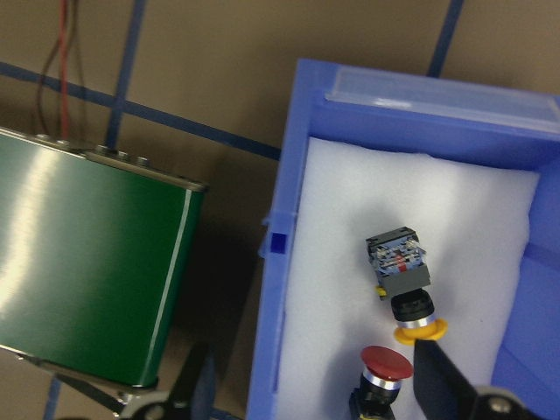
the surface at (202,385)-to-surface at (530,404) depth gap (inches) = 5.8
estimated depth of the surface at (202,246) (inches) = 13.6
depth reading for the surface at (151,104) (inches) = 13.1
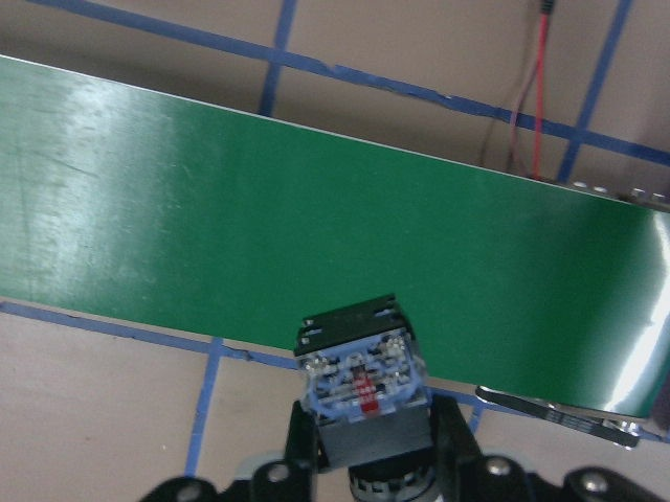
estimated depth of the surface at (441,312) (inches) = 13.1
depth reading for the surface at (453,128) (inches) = 14.5
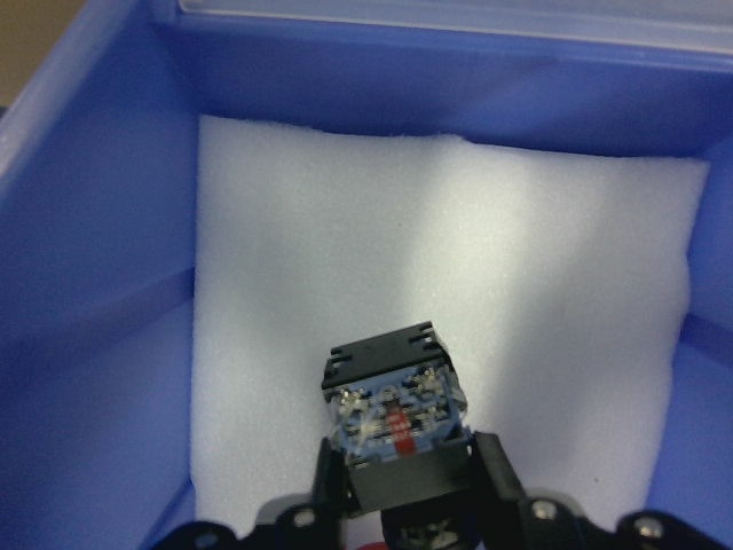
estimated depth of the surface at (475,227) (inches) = 7.2
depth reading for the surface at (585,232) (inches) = 7.2
